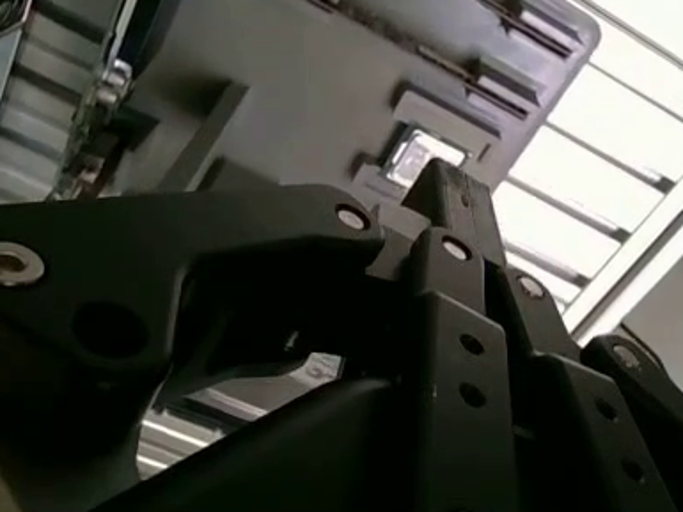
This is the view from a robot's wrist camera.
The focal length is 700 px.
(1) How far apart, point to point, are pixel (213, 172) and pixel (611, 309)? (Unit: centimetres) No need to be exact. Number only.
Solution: 25
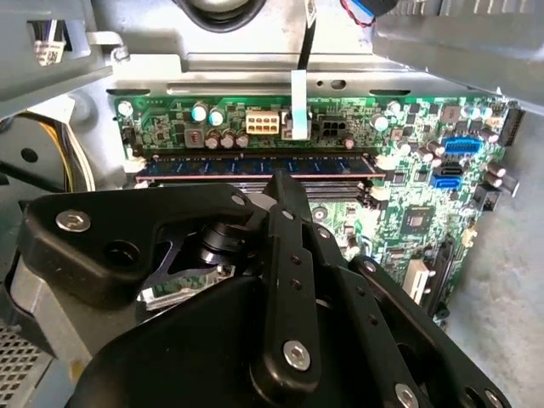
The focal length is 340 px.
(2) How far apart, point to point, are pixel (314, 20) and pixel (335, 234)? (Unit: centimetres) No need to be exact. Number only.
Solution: 14
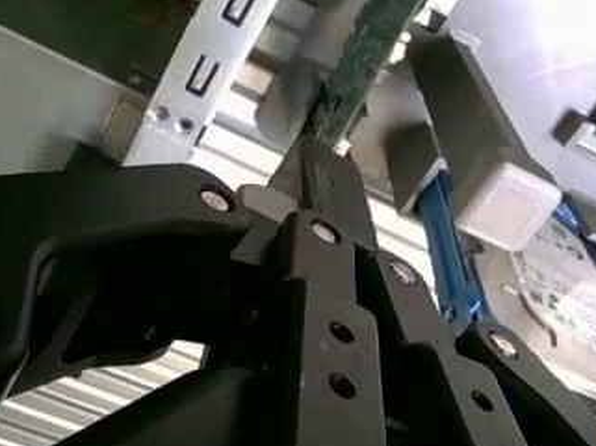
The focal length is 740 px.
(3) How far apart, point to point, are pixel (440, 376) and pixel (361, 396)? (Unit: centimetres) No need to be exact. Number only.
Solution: 2
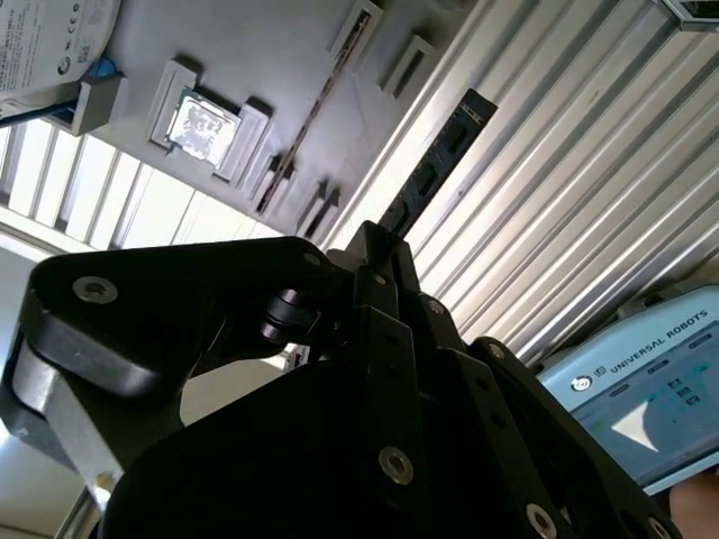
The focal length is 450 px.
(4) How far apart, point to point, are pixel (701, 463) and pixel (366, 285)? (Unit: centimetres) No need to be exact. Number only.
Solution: 49
